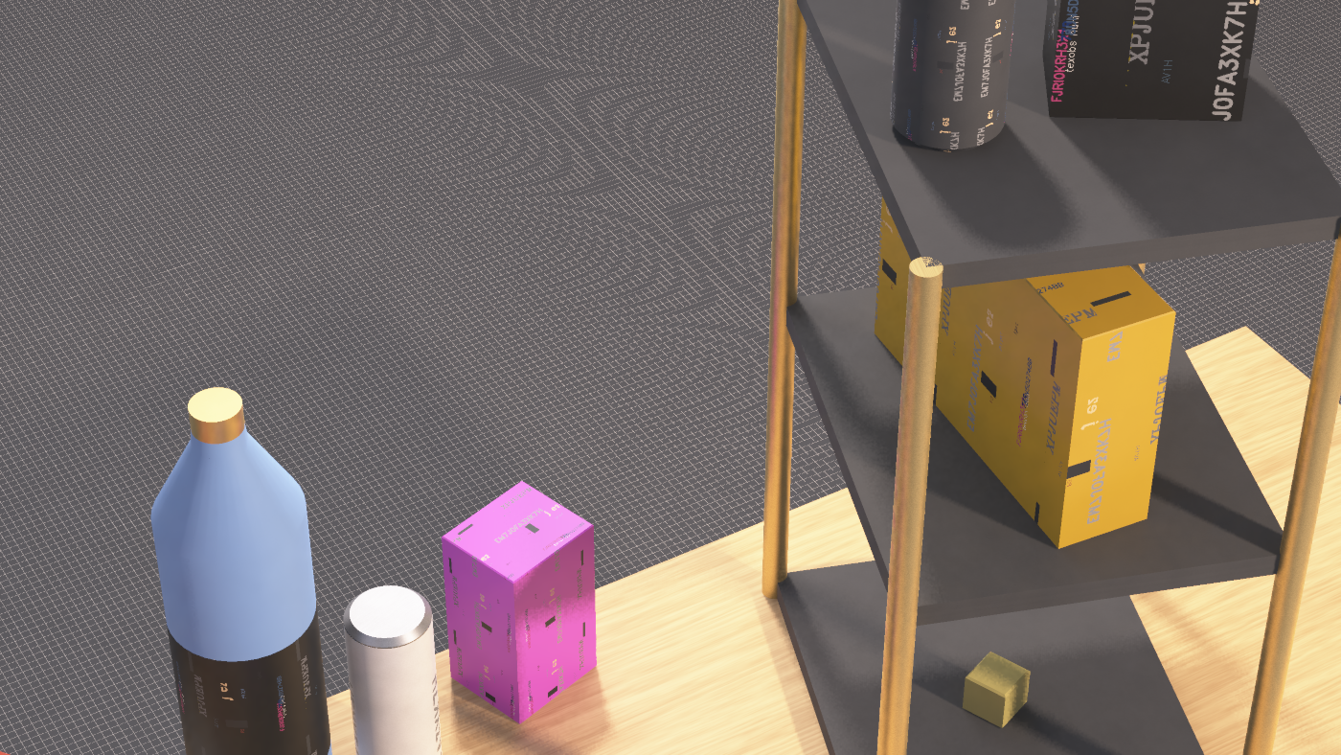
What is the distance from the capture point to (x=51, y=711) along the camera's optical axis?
10.113 ft

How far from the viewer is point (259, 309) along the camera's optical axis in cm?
361.5

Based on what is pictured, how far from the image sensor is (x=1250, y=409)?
209.6 cm

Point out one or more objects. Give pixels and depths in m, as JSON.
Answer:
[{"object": "cube", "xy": [996, 689], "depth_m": 1.817}, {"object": "box", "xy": [520, 601], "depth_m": 1.790}]

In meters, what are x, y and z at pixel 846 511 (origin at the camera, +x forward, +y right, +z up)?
(2.011, 0.121, -0.092)

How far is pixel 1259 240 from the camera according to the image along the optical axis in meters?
1.467

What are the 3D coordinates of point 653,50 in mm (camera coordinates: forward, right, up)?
(4071, -23, 457)

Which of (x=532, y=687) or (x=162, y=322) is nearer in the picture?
(x=532, y=687)

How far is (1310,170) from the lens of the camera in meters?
1.498

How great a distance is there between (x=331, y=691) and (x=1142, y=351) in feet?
5.603

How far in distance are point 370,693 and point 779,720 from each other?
27.3 centimetres

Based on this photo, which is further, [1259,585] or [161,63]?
[161,63]

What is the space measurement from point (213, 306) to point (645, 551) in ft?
2.299

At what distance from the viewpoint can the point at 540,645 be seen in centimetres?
183.1

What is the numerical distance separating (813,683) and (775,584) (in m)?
0.096

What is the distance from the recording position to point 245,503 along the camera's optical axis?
64.07 inches

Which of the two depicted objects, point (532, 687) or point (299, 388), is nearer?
point (532, 687)

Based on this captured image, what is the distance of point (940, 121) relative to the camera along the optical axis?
149.2cm
